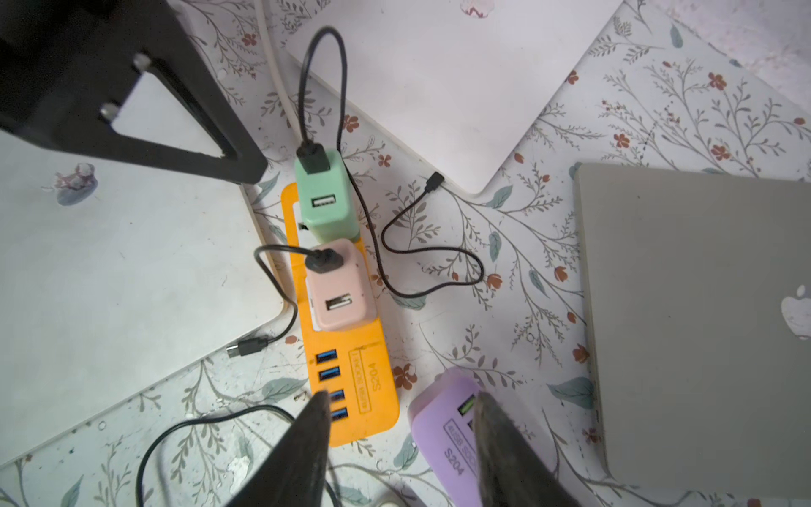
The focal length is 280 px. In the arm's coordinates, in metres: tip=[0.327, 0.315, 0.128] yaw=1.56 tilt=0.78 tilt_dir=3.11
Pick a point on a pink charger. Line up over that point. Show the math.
Pink charger: pixel (339, 285)
Going straight down, the gripper lands at: (399, 377)
Gap right in the image ≈ -0.030 m
Gap up in the image ≈ 0.045 m
Image right, in the arm's axes = (cos(yaw), sin(yaw)) = (cos(1.56), sin(1.56)) = (0.011, 1.000)
Image up, in the arm's axes = (-sin(yaw), cos(yaw)) = (-1.000, 0.011)
Move = gap right · image right + gap up · image up = -0.030 · (0.011, 1.000) + 0.045 · (-1.000, 0.011) = (-0.045, -0.030) m
Goal = tip + move = (0.327, 0.315) + (-0.045, -0.030) = (0.282, 0.285) m
Length of the move = √((-0.045)² + (-0.030)²) = 0.054 m
Already lined up (within 0.02 m)? 0.054 ≥ 0.02, so no
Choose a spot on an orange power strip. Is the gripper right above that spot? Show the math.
Orange power strip: pixel (377, 351)
Going straight down, the gripper lands at: (399, 377)
Gap right in the image ≈ -0.014 m
Gap up in the image ≈ 0.017 m
Image right, in the arm's axes = (cos(yaw), sin(yaw)) = (cos(1.56), sin(1.56)) = (0.011, 1.000)
Image up, in the arm's axes = (-sin(yaw), cos(yaw)) = (-1.000, 0.011)
Move = gap right · image right + gap up · image up = -0.014 · (0.011, 1.000) + 0.017 · (-1.000, 0.011) = (-0.017, -0.014) m
Goal = tip + move = (0.327, 0.315) + (-0.017, -0.014) = (0.310, 0.301) m
Length of the move = √((-0.017)² + (-0.014)²) = 0.022 m
Lined up (within 0.02 m)? 0.022 ≥ 0.02, so no
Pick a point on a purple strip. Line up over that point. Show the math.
Purple strip: pixel (448, 427)
Going straight down, the gripper lands at: (399, 377)
Gap right in the image ≈ 0.029 m
Gap up in the image ≈ -0.023 m
Image right, in the arm's axes = (cos(yaw), sin(yaw)) = (cos(1.56), sin(1.56)) = (0.011, 1.000)
Image up, in the arm's axes = (-sin(yaw), cos(yaw)) = (-1.000, 0.011)
Move = gap right · image right + gap up · image up = 0.029 · (0.011, 1.000) + (-0.023) · (-1.000, 0.011) = (0.023, 0.029) m
Goal = tip + move = (0.327, 0.315) + (0.023, 0.029) = (0.350, 0.344) m
Length of the move = √(0.023² + 0.029²) = 0.037 m
Already lined up (within 0.02 m)? 0.037 ≥ 0.02, so no
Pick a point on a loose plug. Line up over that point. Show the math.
Loose plug: pixel (434, 179)
Going straight down, the gripper lands at: (399, 377)
Gap right in the image ≈ 0.027 m
Gap up in the image ≈ 0.140 m
Image right, in the arm's axes = (cos(yaw), sin(yaw)) = (cos(1.56), sin(1.56)) = (0.011, 1.000)
Image up, in the arm's axes = (-sin(yaw), cos(yaw)) = (-1.000, 0.011)
Move = gap right · image right + gap up · image up = 0.027 · (0.011, 1.000) + 0.140 · (-1.000, 0.011) = (-0.140, 0.029) m
Goal = tip + move = (0.327, 0.315) + (-0.140, 0.029) = (0.187, 0.344) m
Length of the move = √((-0.140)² + 0.029²) = 0.143 m
Already lined up (within 0.02 m)? 0.143 ≥ 0.02, so no
